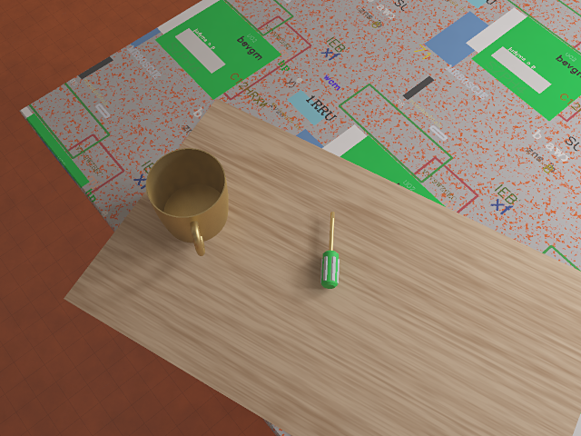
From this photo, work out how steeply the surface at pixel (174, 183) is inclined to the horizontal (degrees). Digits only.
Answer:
84
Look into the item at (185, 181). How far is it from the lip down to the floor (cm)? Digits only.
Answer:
8
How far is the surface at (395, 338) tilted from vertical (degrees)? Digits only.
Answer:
90
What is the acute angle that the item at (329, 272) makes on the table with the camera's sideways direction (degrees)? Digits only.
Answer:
86
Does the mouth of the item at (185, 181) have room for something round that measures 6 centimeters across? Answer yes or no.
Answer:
yes
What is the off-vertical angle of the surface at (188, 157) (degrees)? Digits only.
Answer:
1
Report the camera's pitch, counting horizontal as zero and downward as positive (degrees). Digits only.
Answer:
64
